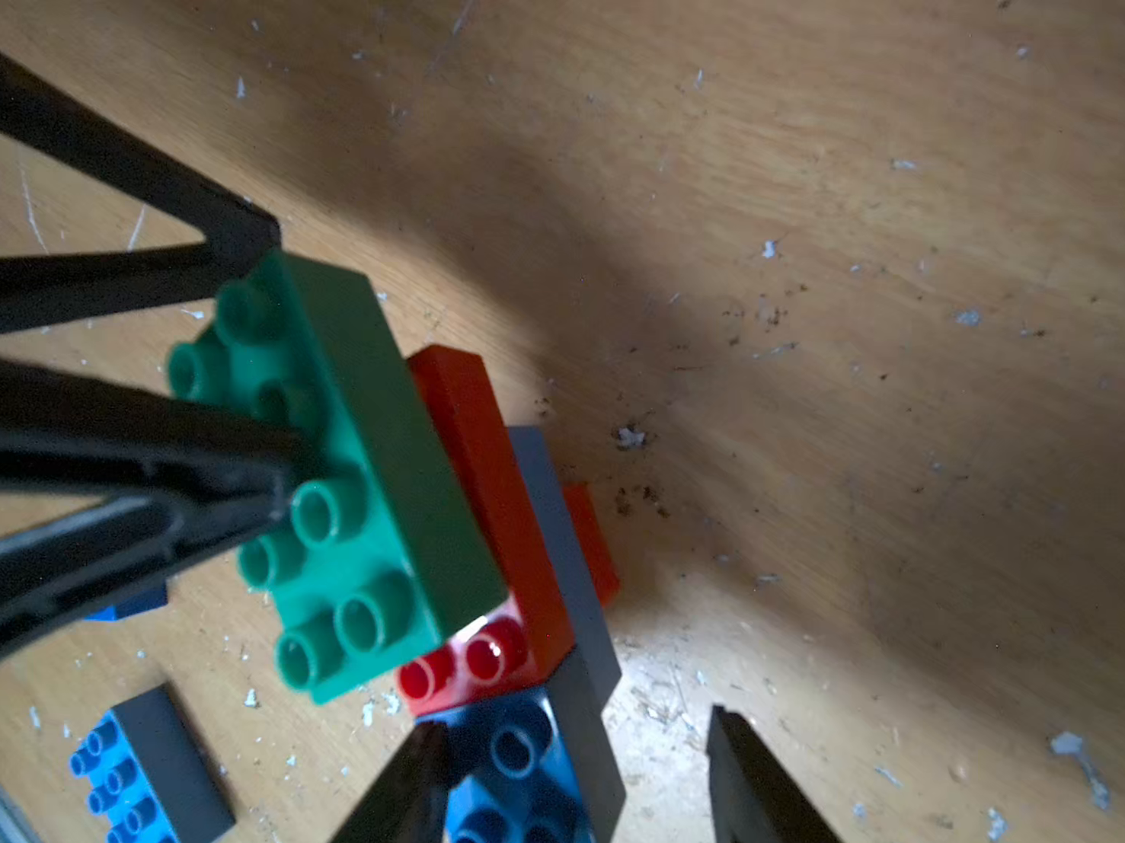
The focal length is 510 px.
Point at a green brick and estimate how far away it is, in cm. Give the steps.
Pixel: (377, 569)
Edge pixels: (236, 282), (408, 661)
Apparent size = √((408 − 236)² + (661 − 282)²) = 416 px
Actual size ≈ 6.1 cm
Depth = focal length × actual size ÷ apparent size = 510 × 6.1 ÷ 416 = 7.5 cm
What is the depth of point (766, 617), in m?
0.13
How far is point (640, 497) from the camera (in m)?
0.14
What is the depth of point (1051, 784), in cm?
11.3
